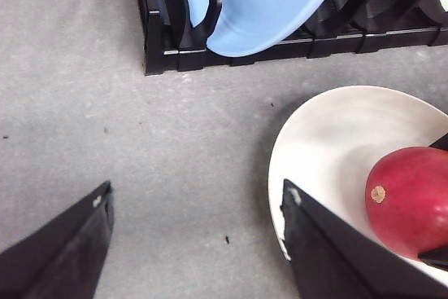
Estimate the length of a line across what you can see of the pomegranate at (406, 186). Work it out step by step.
Physical span ≈ 7.1 cm
Edges: (406, 148), (406, 256)
Span in the image = 256 - 148 = 108 px
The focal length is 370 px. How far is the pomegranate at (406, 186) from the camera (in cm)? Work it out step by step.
Depth = focal length · physical span / span in the image = 370 · 7.1 / 108 = 24.3 cm
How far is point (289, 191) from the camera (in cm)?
11.7
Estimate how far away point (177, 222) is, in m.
0.27
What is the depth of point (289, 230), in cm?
11.2
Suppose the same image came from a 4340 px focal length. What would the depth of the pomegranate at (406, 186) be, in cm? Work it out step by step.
Depth = focal length · physical span / span in the image = 4340 · 7.1 / 108 = 285.3 cm
